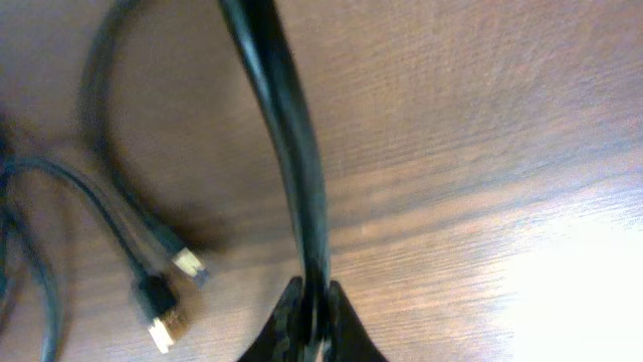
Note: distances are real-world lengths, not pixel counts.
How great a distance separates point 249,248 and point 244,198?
0.02 metres

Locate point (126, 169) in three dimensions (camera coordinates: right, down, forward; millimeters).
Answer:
(-97, -5, 162)

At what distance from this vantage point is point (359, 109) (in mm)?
131

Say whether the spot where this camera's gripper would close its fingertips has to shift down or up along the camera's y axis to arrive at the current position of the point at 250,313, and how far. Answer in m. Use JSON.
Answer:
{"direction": "down", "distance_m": 0.026}

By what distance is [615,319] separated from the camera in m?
0.11

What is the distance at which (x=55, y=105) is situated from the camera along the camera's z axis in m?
0.17

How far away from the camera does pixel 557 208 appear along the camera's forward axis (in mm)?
115

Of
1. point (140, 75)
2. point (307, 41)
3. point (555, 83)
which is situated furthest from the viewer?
point (140, 75)

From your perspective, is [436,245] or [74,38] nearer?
[436,245]

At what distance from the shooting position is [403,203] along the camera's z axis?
0.421 feet

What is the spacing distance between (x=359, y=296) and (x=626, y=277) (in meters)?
0.09

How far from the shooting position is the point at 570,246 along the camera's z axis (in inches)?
4.50

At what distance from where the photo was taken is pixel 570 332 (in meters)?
0.12

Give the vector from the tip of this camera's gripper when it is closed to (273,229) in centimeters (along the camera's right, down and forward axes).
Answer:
(-2.0, -1.3, 4.9)

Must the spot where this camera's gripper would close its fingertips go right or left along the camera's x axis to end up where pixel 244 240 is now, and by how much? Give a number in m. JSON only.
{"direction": "left", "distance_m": 0.033}

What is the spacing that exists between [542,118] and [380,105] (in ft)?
0.19

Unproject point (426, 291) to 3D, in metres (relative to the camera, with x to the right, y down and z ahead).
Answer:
(0.042, 0.044, 0.128)

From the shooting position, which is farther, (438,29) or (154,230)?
(154,230)

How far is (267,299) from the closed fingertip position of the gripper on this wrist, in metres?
0.06

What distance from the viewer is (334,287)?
8.5 centimetres

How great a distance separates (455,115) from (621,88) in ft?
0.17

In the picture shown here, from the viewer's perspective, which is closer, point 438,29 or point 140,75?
point 438,29

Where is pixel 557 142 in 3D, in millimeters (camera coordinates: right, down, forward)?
(84, -13, 114)

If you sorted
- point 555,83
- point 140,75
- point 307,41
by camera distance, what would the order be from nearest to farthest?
point 555,83
point 307,41
point 140,75

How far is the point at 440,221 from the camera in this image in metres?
0.12

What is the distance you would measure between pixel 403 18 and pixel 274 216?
0.313ft

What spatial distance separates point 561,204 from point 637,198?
0.02 metres
